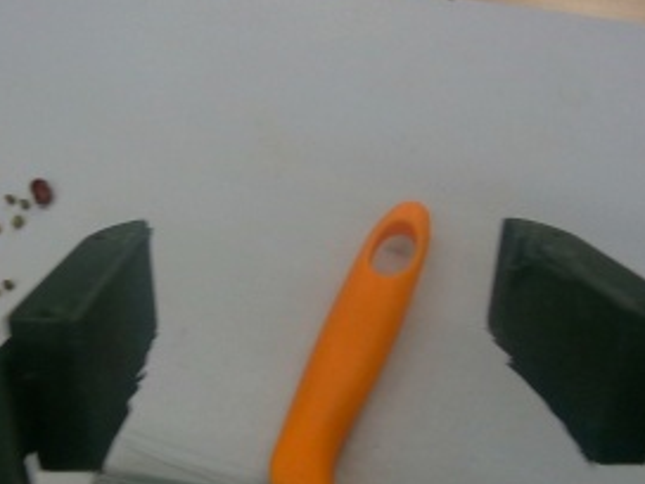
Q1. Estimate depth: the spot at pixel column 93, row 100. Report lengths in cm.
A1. roughly 26.7 centimeters

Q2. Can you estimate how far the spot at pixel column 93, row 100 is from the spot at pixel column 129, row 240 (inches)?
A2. roughly 8.4 inches

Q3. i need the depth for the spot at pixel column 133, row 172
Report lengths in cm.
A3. roughly 23.8 centimeters

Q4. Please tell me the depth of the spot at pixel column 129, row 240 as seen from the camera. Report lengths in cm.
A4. roughly 8.8 centimeters

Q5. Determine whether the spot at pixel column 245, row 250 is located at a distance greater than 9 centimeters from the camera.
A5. yes

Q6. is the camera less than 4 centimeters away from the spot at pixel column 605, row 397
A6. no

